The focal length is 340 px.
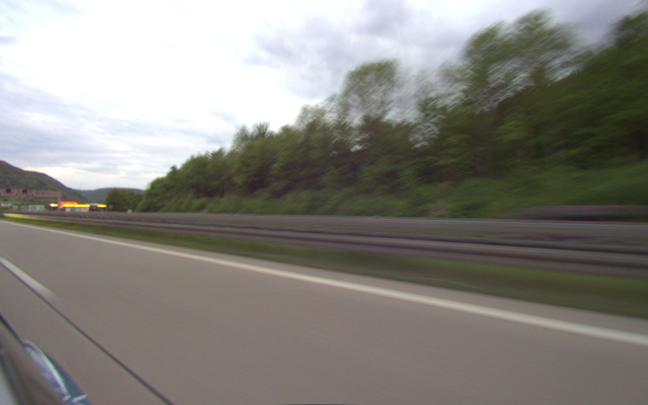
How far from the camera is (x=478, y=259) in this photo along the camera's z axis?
19.6 ft

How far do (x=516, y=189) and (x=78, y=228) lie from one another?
36729mm

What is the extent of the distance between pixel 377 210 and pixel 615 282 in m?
32.5

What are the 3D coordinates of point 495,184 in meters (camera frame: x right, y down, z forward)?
(17.71, -1.69, 33.83)

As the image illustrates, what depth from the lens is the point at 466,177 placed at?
40.4m

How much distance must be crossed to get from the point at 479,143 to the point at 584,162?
1015 cm

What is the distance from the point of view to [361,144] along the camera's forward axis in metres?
46.2

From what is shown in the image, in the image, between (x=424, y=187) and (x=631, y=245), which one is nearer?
(x=631, y=245)

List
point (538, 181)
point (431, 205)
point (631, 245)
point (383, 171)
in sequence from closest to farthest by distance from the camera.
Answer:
point (631, 245), point (538, 181), point (431, 205), point (383, 171)

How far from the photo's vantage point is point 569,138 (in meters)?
37.2

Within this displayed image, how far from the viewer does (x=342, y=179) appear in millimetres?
48354

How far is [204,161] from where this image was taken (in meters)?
77.9

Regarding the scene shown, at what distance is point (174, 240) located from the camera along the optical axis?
1403cm

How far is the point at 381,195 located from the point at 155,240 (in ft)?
98.2

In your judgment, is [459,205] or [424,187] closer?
[459,205]

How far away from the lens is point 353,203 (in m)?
41.7

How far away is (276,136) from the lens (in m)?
63.8

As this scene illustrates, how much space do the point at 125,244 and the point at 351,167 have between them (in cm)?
3911

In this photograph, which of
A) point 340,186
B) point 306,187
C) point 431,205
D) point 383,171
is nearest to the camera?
point 431,205

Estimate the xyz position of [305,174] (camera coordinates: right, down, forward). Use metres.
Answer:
(-1.99, -3.96, 51.85)

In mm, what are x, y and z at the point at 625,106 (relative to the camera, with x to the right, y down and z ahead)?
(26716, -8040, 29319)

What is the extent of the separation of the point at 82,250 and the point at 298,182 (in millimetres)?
43271

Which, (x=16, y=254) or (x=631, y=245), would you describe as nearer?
(x=631, y=245)
